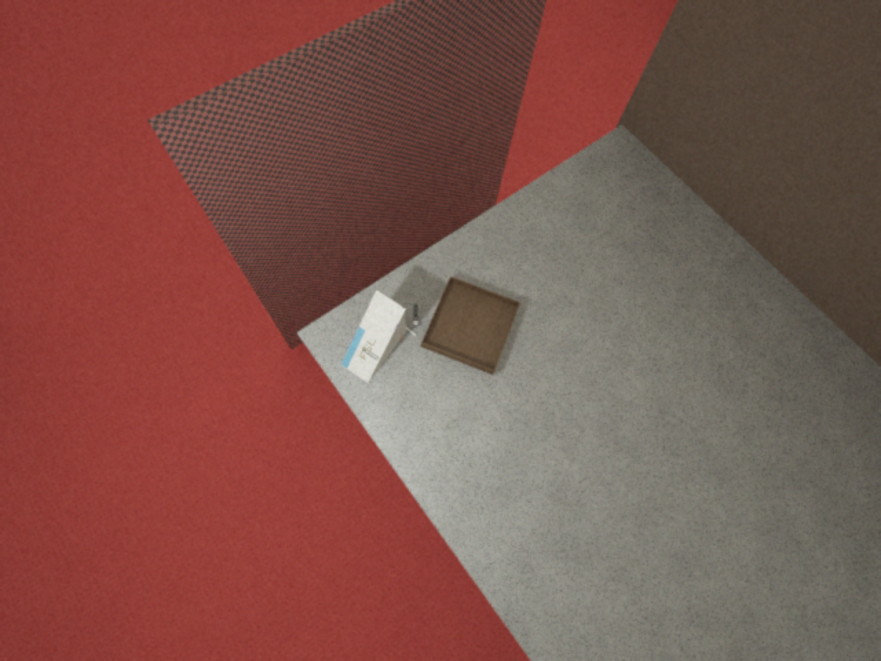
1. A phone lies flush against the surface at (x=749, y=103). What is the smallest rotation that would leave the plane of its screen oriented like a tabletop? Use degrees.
90 deg
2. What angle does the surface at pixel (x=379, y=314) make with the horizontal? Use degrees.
43 deg
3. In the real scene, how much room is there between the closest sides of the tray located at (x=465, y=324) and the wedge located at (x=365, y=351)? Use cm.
3.7 cm
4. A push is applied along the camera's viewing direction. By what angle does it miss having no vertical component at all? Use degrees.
68 deg
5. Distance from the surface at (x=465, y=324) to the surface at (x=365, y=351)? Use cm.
20.4 cm
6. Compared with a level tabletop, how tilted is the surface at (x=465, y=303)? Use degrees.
0 deg
